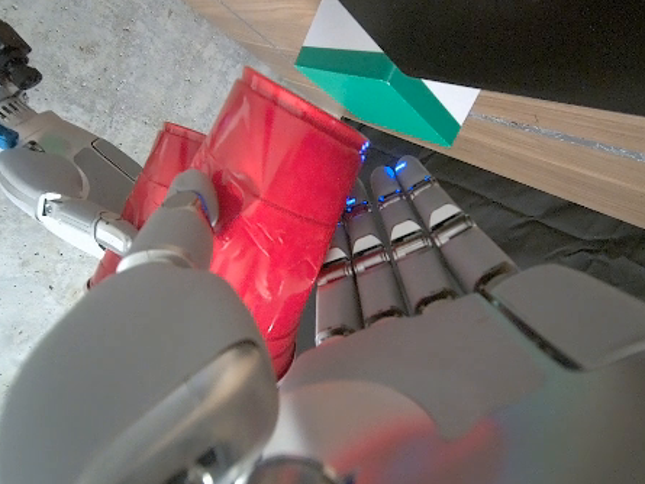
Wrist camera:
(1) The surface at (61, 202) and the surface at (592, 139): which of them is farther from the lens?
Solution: The surface at (592, 139)
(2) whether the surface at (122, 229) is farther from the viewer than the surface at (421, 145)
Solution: No
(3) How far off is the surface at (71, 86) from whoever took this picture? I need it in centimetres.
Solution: About 71.8 cm
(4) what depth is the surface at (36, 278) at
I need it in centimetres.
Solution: About 83.3 cm
